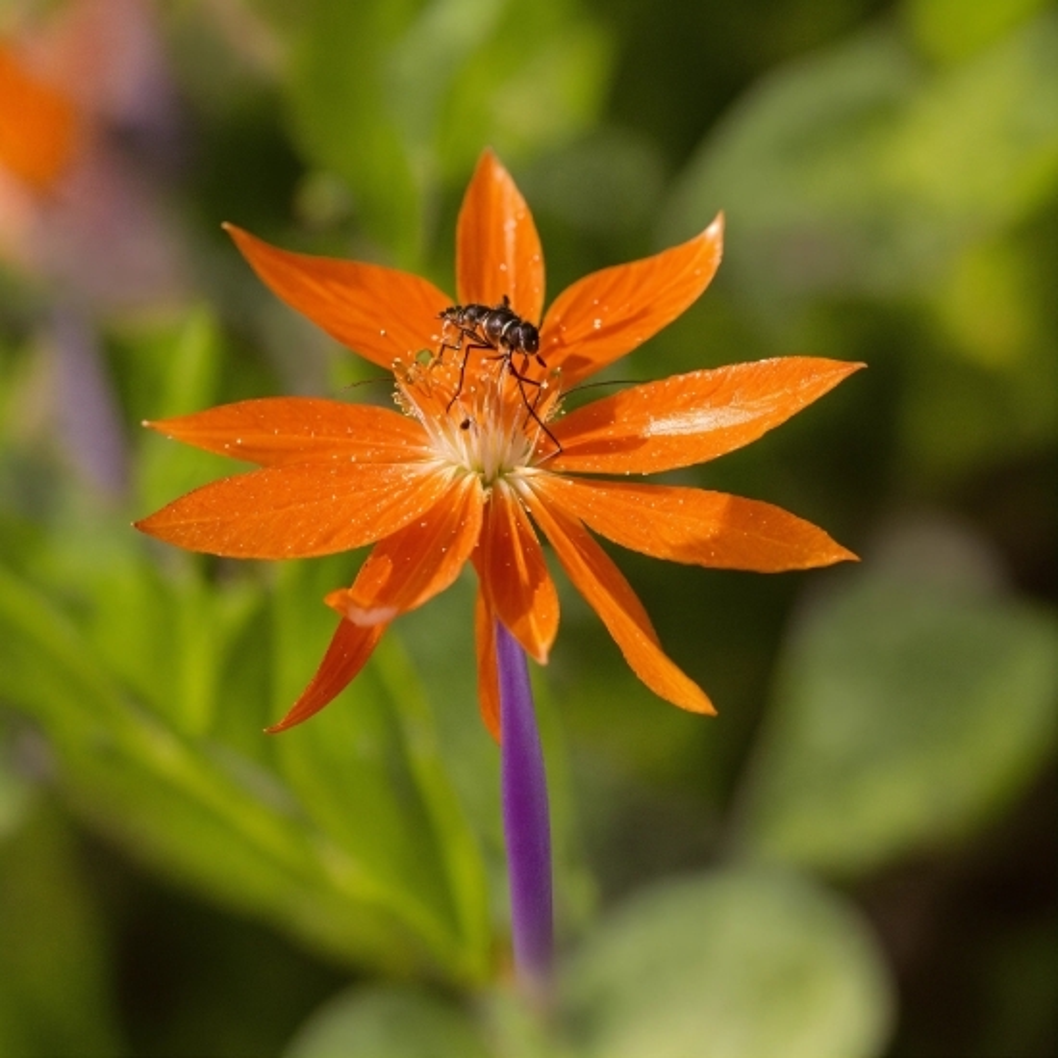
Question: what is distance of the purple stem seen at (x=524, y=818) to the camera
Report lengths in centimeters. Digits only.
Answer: 14.9

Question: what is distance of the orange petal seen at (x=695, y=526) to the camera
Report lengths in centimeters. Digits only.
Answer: 14.6

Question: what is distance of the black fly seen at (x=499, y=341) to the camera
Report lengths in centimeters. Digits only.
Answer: 15.7

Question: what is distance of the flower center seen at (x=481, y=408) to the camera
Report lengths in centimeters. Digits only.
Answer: 16.1

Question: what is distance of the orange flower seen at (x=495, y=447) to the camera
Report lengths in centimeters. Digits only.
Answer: 15.9

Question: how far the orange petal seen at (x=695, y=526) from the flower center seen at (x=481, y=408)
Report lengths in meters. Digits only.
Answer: 0.023

